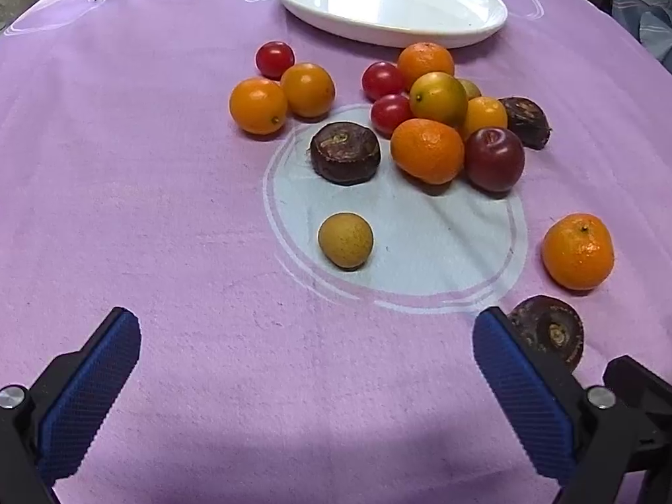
the small yellow fruit at x=345, y=236 est. width	2.7 centimeters
